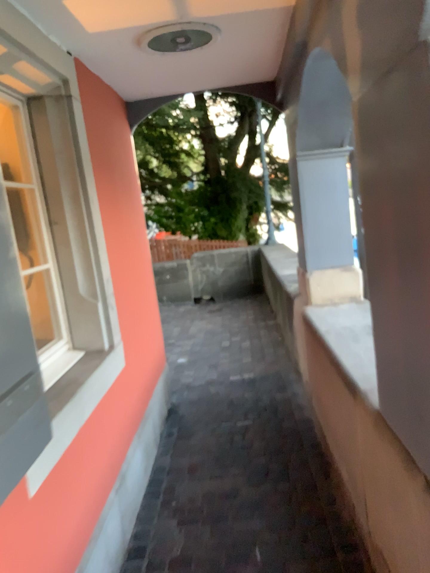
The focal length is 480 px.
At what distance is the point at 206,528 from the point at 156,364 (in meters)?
1.43

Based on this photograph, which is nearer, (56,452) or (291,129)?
(56,452)

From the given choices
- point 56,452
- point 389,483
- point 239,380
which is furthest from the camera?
point 239,380

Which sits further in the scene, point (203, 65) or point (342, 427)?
point (203, 65)

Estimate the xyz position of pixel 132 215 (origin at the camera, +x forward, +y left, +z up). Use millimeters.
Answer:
(2811, 476, 381)

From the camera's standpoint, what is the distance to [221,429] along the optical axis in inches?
121

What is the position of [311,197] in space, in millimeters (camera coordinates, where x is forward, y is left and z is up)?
(2994, -604, 517)

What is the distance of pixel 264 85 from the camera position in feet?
10.5

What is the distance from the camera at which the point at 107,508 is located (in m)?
1.96

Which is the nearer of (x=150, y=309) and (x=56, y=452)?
(x=56, y=452)

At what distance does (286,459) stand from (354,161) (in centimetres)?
181

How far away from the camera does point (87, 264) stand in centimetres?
228

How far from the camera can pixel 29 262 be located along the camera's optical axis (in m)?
2.30

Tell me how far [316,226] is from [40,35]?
6.05 feet

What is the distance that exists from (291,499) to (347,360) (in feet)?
2.51

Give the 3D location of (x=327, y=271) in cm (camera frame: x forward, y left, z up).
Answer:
(307, -72, 6)

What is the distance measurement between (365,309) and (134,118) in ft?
6.32

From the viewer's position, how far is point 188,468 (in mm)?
2672

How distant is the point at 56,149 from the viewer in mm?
2189

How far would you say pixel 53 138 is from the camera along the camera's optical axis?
2.18m

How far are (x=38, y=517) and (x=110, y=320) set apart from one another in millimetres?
1135

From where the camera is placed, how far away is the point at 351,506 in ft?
6.16

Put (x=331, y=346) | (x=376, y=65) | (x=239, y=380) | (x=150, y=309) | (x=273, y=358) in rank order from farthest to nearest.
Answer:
(x=273, y=358) > (x=239, y=380) > (x=150, y=309) > (x=331, y=346) > (x=376, y=65)
